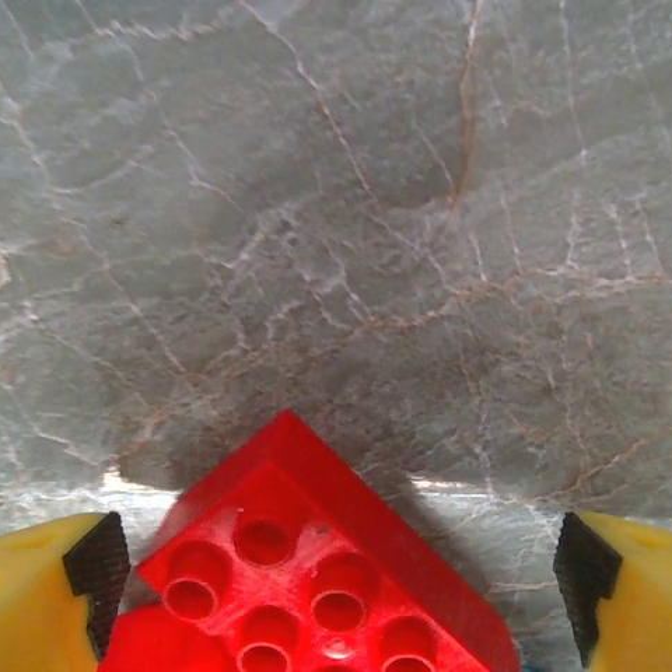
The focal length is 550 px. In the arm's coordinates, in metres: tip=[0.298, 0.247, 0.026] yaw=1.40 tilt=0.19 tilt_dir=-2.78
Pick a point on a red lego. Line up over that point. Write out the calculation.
Red lego: pixel (300, 539)
Spot straight below the gripper: (341, 537)
Gap right in the image ≈ -0.005 m
Gap up in the image ≈ 0.006 m
Image right, in the arm's axes = (cos(yaw), sin(yaw)) = (cos(1.40), sin(1.40)) = (0.170, 0.985)
Image up, in the arm's axes = (-sin(yaw), cos(yaw)) = (-0.985, 0.170)
Move = gap right × image right + gap up × image up = -0.005 × (0.170, 0.985) + 0.006 × (-0.985, 0.170) = (-0.007, -0.004) m
Goal = tip + move = (0.298, 0.247) + (-0.007, -0.004) = (0.291, 0.243) m
Length of the move = √((-0.007)² + (-0.004)²) = 0.008 m
Lined up to begin with (within 0.02 m)? 0.008 < 0.02, so yes
